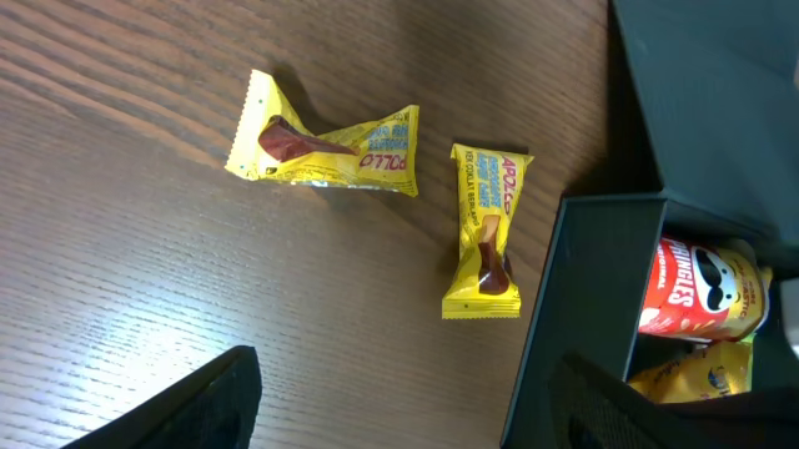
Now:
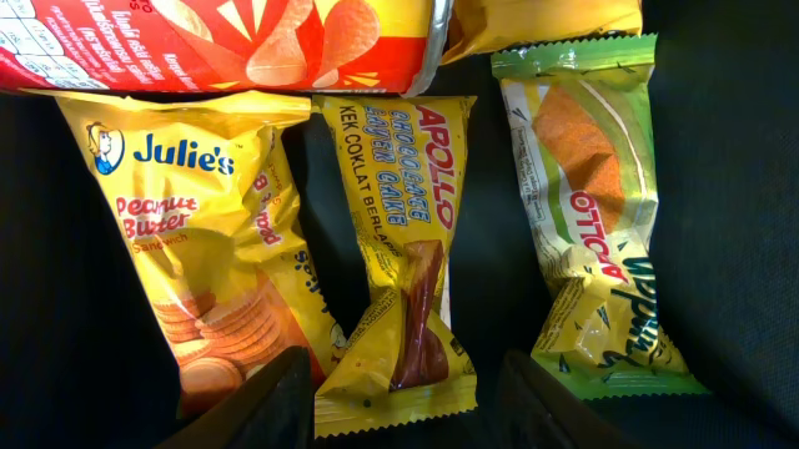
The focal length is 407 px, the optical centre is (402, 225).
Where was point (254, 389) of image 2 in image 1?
on the gripper
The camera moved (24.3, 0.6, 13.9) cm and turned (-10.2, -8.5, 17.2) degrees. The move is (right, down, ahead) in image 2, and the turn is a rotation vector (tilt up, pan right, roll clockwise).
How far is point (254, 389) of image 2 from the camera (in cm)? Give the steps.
In image 1: it moves with the camera, so can't triangulate
Estimated depth ~ 7.0 cm
